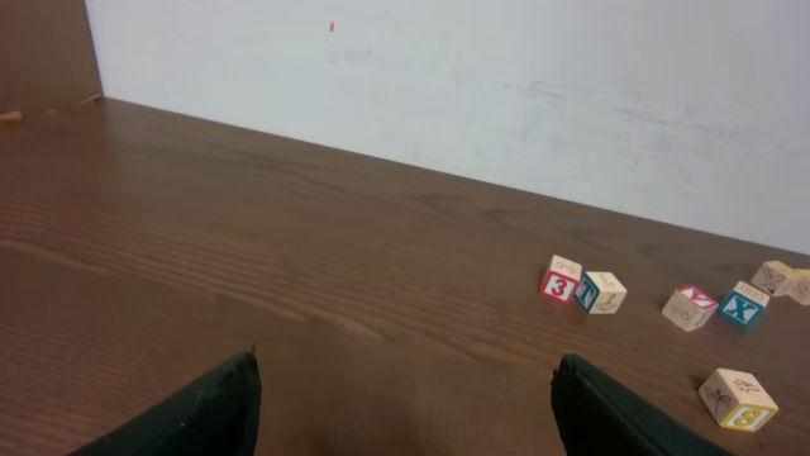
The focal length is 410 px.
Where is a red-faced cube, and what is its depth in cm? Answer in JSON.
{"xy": [563, 274], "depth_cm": 39.2}
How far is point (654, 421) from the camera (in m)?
0.063
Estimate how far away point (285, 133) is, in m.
0.622
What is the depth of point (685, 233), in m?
0.586
